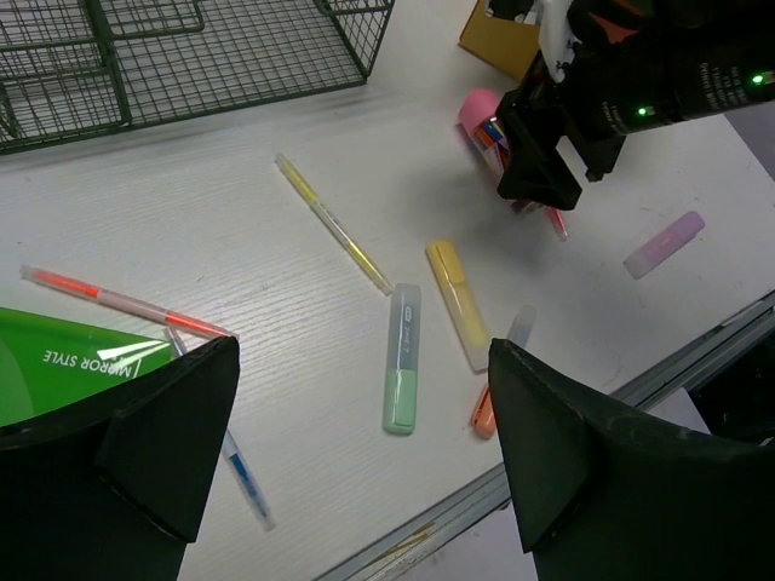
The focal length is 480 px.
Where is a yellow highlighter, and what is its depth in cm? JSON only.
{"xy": [445, 263], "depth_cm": 40.7}
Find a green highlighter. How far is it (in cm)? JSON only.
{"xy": [400, 410], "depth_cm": 35.4}
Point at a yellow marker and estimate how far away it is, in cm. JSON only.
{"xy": [283, 164], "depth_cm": 41.0}
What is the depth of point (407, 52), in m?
0.503
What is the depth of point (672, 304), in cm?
48.0
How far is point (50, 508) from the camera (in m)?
0.066
